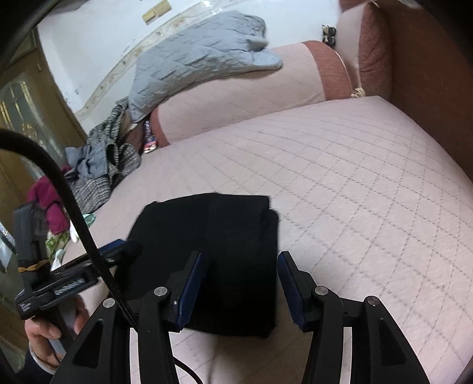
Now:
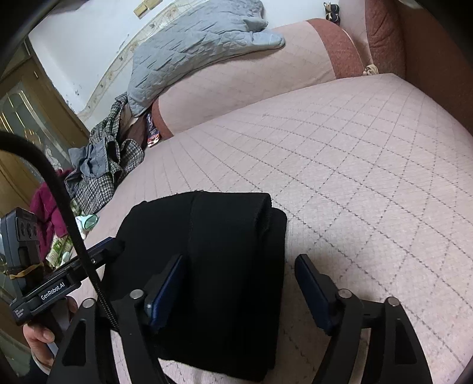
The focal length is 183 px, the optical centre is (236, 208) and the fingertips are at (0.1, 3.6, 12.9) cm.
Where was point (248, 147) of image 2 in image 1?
[245, 160]
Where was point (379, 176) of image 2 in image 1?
[353, 187]
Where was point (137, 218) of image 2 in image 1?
[150, 217]
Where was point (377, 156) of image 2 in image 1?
[353, 172]
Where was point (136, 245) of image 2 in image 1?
[149, 243]
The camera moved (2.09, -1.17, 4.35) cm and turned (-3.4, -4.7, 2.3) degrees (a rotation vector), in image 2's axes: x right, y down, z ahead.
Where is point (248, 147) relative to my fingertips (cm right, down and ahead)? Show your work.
In image 1: (245, 160)
Lens distortion: small
Without the rotation = (245, 160) rotated by (3.4, 4.7, -2.3) degrees = (258, 147)
Parallax in x = 258 - 248 = 10 px
Pixels from centre = 258 - 236 = 22 px
Depth = (focal length × move right - pixels from centre × move ahead) / parallax = (183 × 2.09 - 22 × 4.35) / 10 = (382.47 - 95.7) / 10 = 286.77 / 10 = 28.7 cm
Right of the camera ≈ 1.9 cm
Down from the camera ≈ -9.9 cm
From the fingertips = (right, down, depth) - fingertips = (1.9, -9.9, 28.7) - (0.1, 3.6, 12.9) = (1.8, -13.5, 15.8) cm
Between the fingers? no
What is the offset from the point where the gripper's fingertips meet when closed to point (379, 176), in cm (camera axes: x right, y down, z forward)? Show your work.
In image 1: (353, 187)
Lens distortion: too large to triangulate
Estimated depth ≈ 13.3 cm
Right of the camera ≈ 13.6 cm
Down from the camera ≈ -3.0 cm
From the fingertips = (right, down, depth) - fingertips = (13.6, -3.0, 13.3) - (0.1, 3.6, 12.9) = (13.5, -6.6, 0.4) cm
Between the fingers? no
